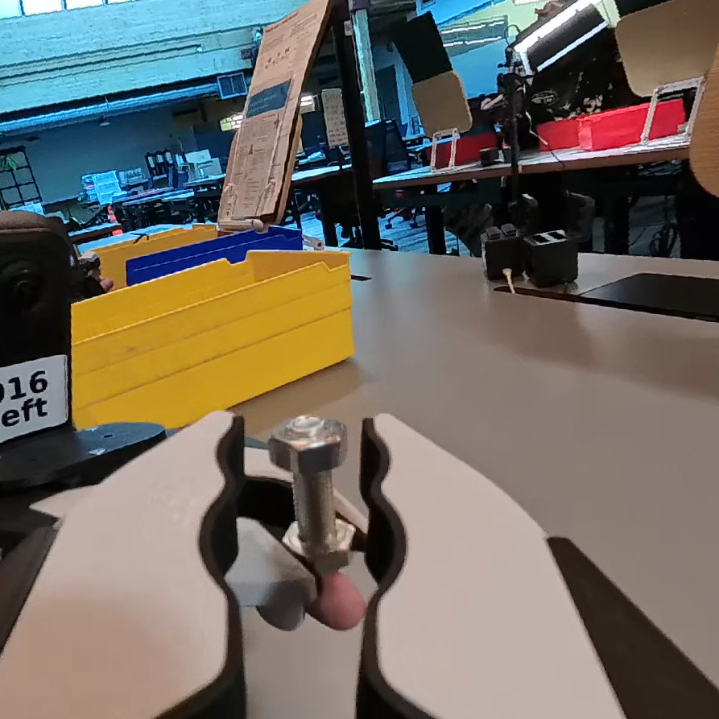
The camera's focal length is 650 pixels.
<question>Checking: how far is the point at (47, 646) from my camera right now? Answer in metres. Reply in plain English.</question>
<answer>The point at (47, 646) appears at a camera distance of 0.069 m.</answer>
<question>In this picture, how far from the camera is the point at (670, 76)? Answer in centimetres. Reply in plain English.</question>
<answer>Along the camera's viewing axis, the point at (670, 76) is 211.2 cm out.</answer>
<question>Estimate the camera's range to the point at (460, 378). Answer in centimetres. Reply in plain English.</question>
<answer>The point at (460, 378) lies at roughly 57.0 cm from the camera.</answer>
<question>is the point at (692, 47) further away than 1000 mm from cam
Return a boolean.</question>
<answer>True</answer>
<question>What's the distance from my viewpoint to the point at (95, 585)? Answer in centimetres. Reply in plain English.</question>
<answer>The estimated depth of the point at (95, 585) from the camera is 7.9 cm.</answer>
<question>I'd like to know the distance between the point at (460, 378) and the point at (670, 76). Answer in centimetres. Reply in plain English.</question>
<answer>A string stretched from the point at (460, 378) to the point at (670, 76) would measure 191.4 cm.</answer>
